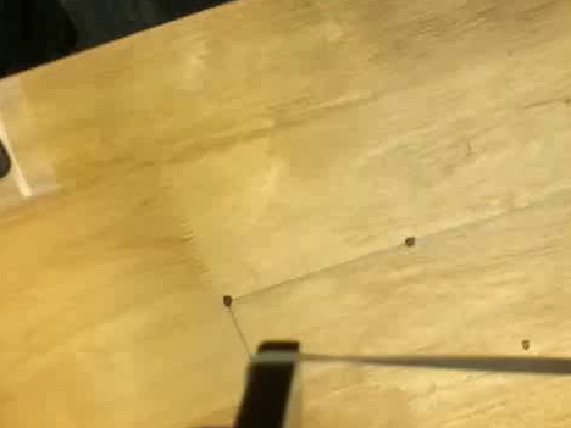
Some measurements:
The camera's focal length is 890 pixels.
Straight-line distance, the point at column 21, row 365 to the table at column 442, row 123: ten inches.
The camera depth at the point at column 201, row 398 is twenty inches.
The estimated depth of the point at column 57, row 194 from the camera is nineteen inches.
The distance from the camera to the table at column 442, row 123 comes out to eighteen inches.
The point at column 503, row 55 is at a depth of seventeen inches.
